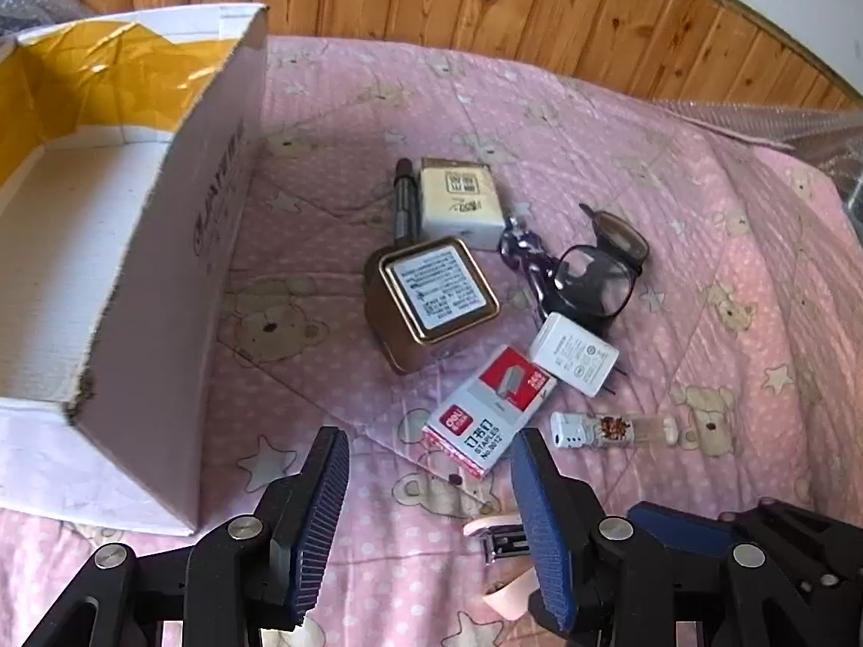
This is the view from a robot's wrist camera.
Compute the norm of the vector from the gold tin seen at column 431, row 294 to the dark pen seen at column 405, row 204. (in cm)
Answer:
I'd say 11.0 cm.
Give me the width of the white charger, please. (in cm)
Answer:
3.2 cm wide.
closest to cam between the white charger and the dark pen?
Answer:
The white charger is closer.
